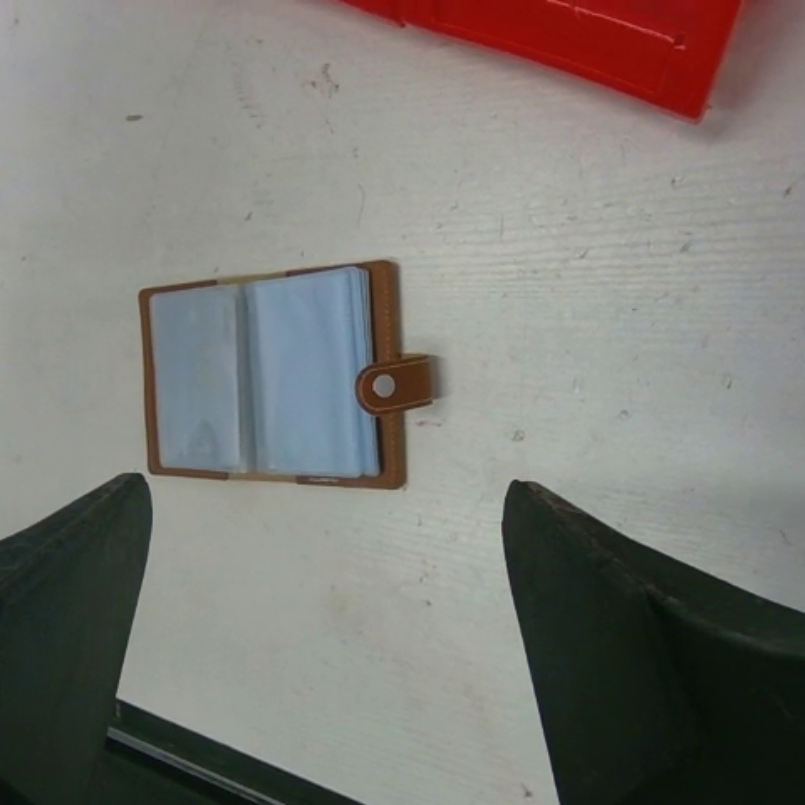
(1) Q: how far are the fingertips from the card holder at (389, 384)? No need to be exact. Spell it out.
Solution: sixteen centimetres
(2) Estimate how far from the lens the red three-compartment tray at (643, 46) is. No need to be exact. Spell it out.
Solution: twenty-three centimetres
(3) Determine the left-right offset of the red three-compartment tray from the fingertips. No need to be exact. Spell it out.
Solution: ten centimetres to the right
